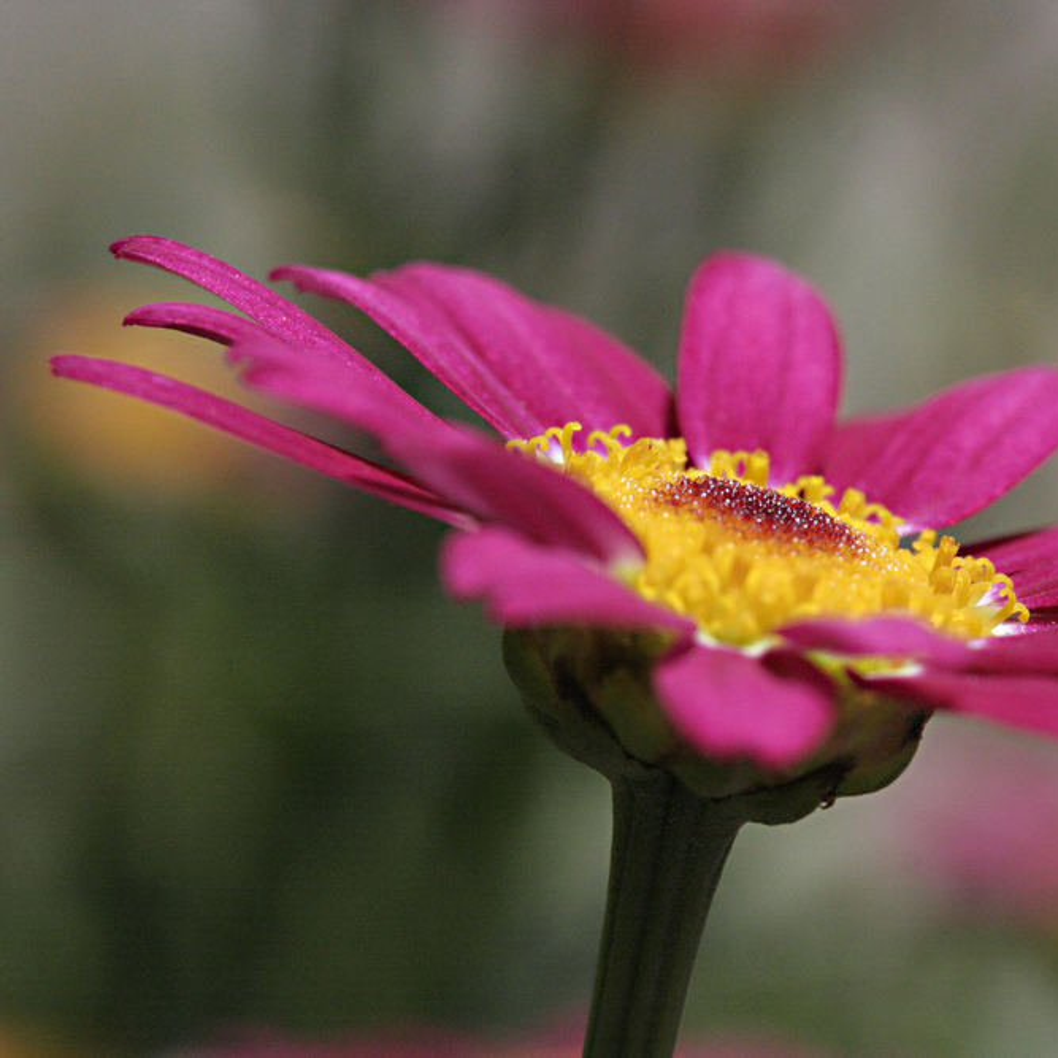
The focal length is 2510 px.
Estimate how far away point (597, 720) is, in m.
0.068
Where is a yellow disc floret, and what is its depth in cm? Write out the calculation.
Location: (771, 541)
Edges: (509, 446), (1023, 617)
Apparent size = √((1023 - 509)² + (617 - 446)²) = 542 px
Actual size ≈ 1.7 cm
Depth = focal length × actual size / apparent size = 2510 × 1.7 / 542 = 7.9 cm
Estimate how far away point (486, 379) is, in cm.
8.6
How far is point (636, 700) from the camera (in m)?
0.067
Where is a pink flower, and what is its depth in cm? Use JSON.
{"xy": [785, 514], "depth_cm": 8.1}
